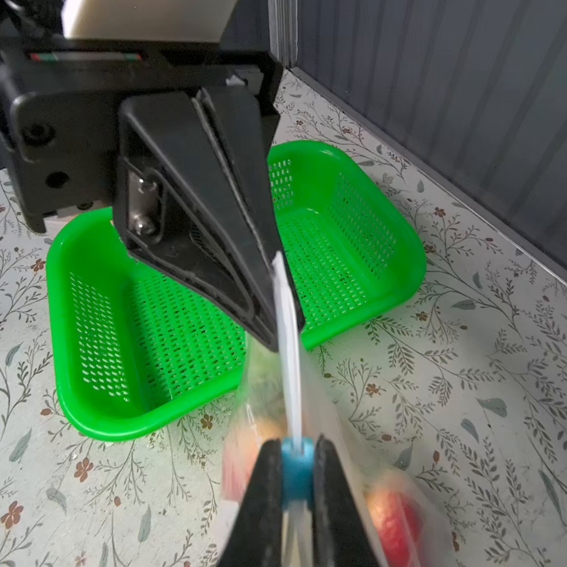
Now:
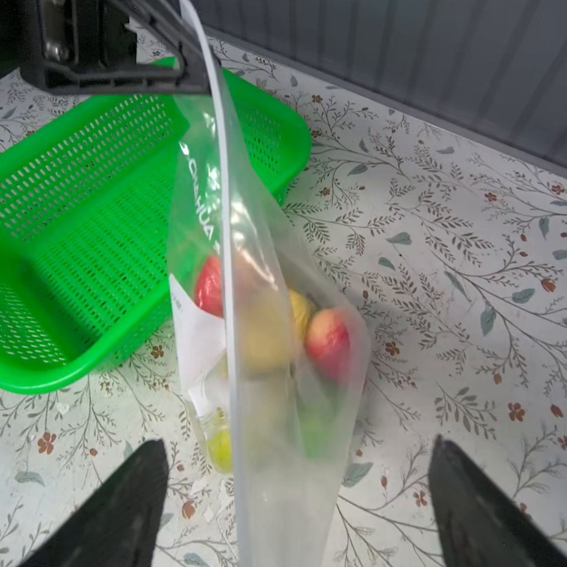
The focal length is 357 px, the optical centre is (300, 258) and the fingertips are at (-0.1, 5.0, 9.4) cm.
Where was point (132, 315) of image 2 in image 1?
[196, 393]
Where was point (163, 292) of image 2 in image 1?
[229, 381]
